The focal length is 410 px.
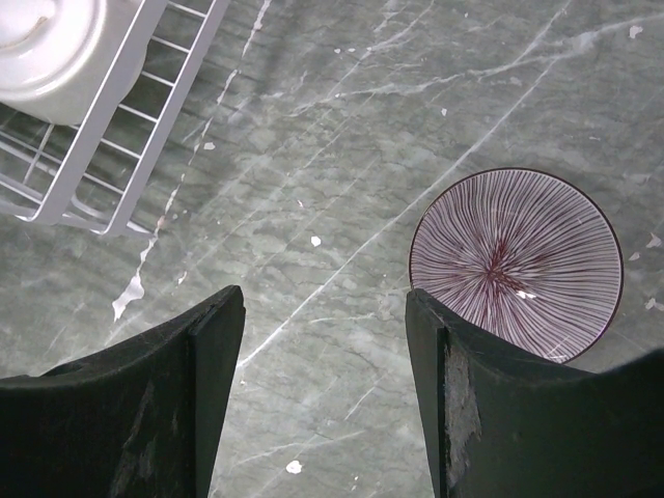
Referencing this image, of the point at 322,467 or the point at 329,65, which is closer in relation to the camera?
the point at 322,467

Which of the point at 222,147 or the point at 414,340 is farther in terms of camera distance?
the point at 222,147

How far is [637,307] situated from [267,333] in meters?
0.25

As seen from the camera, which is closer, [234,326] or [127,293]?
[234,326]

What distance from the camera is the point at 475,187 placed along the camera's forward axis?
236 mm

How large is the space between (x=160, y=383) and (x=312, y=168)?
9.27 inches

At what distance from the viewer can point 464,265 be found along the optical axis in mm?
267

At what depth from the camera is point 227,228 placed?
0.31 metres

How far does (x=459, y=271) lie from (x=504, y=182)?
6.4 cm

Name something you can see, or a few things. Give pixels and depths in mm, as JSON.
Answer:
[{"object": "striped bowl", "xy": [516, 265], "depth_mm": 264}, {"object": "table", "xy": [364, 105], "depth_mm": 301}]

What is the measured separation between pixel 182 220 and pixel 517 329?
0.25 m

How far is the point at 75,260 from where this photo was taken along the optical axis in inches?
12.58

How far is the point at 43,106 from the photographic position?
0.25 meters

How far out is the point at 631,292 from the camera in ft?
0.88

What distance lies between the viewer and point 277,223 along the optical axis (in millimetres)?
301

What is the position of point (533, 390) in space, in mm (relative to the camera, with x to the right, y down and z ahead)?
(24, 18, 51)

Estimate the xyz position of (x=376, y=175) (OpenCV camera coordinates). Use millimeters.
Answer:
(26, -51, 295)

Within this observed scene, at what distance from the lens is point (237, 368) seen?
29.5 centimetres
